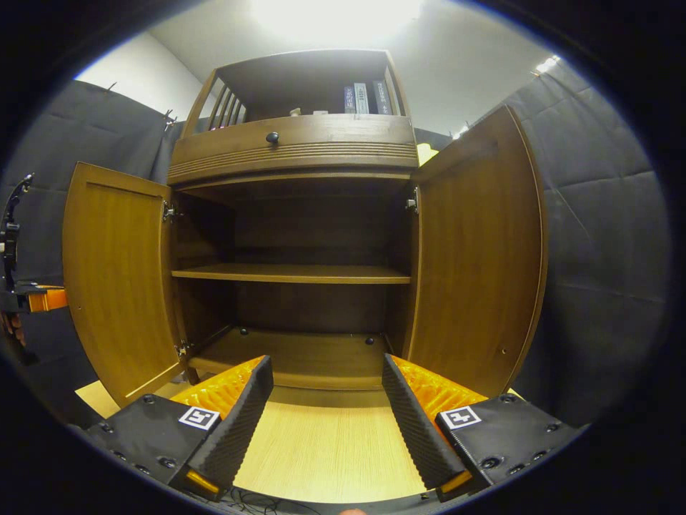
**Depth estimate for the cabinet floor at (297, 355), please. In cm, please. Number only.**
56.4

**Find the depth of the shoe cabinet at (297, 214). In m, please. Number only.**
0.710

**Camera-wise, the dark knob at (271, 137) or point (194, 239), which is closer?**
dark knob at (271, 137)

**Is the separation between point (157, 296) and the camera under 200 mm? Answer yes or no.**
No

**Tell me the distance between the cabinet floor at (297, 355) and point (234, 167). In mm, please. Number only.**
538

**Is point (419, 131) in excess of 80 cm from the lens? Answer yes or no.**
Yes

